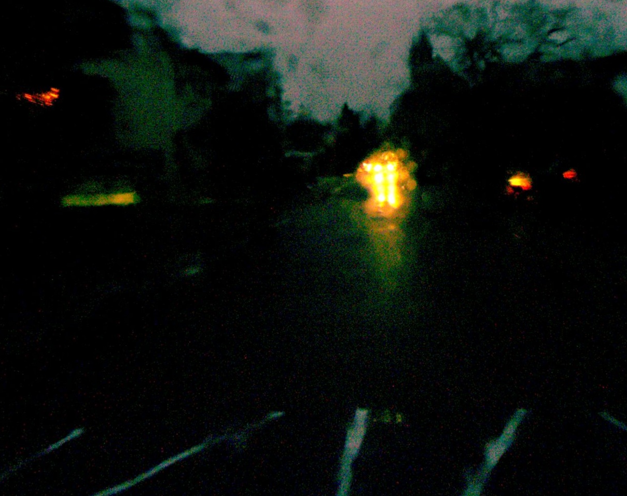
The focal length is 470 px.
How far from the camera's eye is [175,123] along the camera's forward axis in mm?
20184

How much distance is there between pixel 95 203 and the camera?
15831 mm

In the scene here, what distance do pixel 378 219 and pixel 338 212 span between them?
8.34 ft

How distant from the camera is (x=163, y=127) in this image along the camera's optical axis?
1904 cm

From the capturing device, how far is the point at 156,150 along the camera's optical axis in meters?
19.3

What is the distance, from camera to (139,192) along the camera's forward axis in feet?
53.8

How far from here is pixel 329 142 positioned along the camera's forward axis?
59.7m

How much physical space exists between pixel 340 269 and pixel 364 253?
123 cm

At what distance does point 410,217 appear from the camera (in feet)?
45.7

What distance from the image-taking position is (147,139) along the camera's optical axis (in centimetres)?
1916

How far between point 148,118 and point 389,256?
14255mm

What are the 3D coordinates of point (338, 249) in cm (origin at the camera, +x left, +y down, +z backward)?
(-51, 2, -949)

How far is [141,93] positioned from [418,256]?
15.0 metres

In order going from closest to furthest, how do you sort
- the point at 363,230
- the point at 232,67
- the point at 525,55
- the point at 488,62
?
the point at 363,230, the point at 488,62, the point at 525,55, the point at 232,67

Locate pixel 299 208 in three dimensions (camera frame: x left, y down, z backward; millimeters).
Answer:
(502, -1439, -17571)

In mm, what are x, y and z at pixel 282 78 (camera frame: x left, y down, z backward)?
(1766, -9542, -25968)

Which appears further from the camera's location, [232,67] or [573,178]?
[232,67]

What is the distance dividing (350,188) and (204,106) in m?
10.5

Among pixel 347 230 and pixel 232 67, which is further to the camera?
pixel 232 67

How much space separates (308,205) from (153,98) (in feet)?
24.4

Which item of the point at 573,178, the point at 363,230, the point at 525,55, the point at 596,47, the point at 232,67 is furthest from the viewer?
the point at 232,67

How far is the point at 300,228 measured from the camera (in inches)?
491
